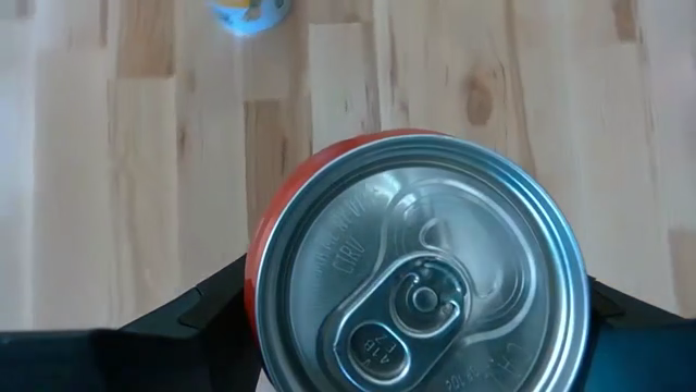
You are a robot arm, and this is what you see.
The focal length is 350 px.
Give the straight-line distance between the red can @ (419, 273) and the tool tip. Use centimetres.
3.5
